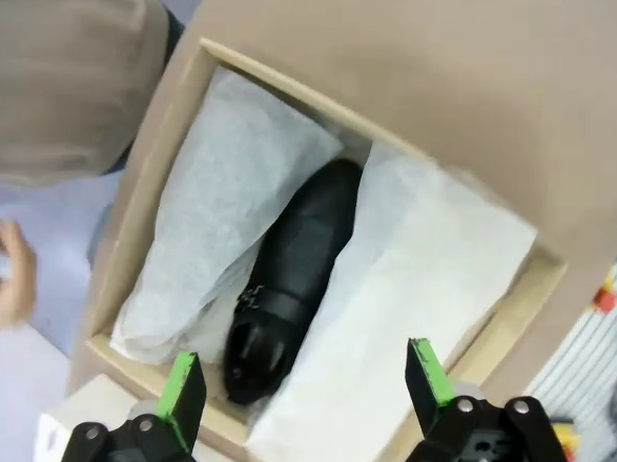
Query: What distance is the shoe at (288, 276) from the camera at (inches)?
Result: I'd estimate 14.1 inches.
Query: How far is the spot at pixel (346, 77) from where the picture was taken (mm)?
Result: About 376 millimeters.
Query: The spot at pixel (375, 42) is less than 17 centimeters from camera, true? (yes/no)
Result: No
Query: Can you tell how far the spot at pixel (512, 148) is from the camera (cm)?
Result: 36.7 centimeters or so.
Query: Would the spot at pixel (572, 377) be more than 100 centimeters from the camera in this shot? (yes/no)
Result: No
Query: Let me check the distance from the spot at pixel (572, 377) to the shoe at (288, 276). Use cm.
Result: Best guess: 60.8 centimeters.
